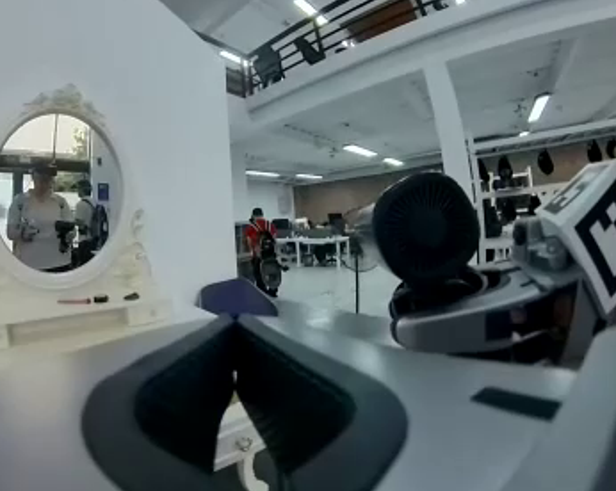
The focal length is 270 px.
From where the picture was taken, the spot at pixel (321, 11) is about 2.6 metres away.
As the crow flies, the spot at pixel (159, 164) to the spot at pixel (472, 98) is 3.8 metres.
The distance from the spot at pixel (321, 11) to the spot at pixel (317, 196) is 4.0 metres.
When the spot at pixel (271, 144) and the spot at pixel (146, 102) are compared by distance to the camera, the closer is the spot at pixel (146, 102).
